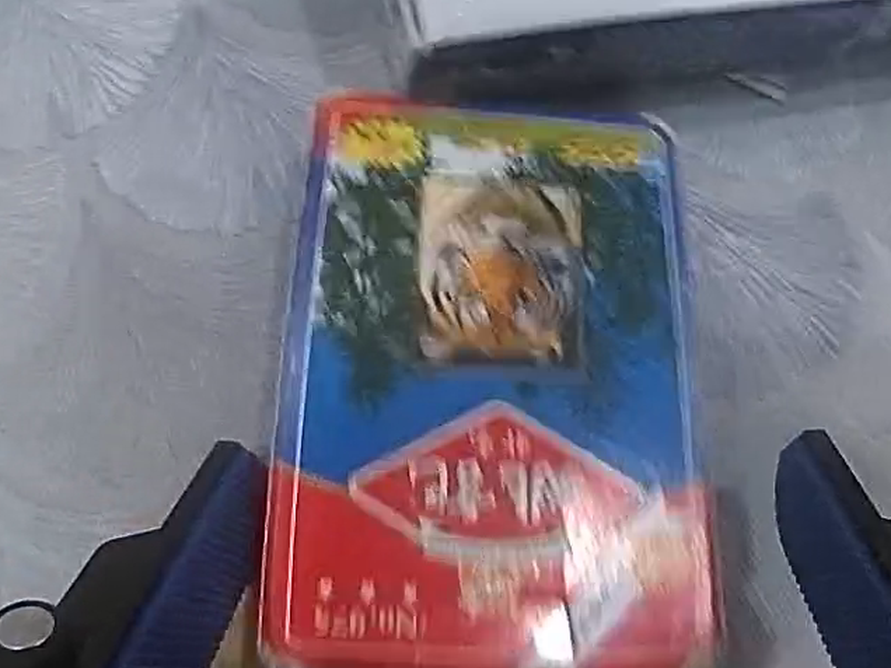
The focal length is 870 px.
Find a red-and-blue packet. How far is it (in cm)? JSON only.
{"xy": [491, 503], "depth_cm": 10.5}
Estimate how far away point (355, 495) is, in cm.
10.3
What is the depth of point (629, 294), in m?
0.120
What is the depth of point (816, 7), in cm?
13.4
